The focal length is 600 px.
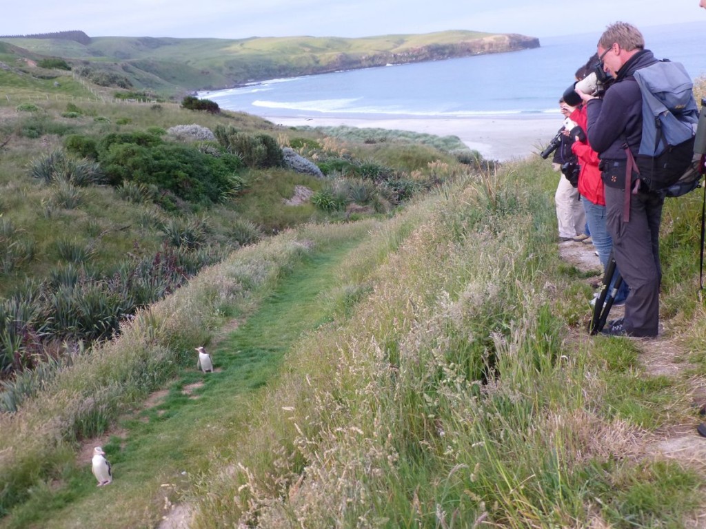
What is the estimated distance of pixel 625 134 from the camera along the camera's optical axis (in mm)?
3947

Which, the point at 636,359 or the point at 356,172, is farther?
the point at 356,172

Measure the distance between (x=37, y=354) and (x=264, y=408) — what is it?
3820mm

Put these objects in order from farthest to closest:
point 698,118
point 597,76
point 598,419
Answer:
1. point 597,76
2. point 698,118
3. point 598,419

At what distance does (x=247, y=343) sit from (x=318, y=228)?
8810mm

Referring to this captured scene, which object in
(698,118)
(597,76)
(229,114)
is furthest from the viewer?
(229,114)

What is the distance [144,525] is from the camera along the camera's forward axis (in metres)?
3.96

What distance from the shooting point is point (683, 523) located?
7.45 feet

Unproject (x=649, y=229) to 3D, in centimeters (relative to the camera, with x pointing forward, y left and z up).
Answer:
(418, -207, 25)

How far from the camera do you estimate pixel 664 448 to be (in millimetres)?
2824

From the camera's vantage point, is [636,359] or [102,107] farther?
[102,107]

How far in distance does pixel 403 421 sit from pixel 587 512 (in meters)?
1.22

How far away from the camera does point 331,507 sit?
2631mm

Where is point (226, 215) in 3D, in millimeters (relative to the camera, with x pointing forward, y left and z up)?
(18125, 3842, 1476)

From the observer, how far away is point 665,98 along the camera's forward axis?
147 inches

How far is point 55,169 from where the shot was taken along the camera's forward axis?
15.8m

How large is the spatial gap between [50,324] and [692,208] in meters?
8.33

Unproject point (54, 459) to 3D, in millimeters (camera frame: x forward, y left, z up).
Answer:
(4809, 2402, -1569)

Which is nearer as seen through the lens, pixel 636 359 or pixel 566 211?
pixel 636 359

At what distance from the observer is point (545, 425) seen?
2.90 m

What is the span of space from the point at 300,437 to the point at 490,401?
4.19 ft

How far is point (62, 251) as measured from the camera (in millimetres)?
11758

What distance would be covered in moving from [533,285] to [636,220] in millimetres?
952
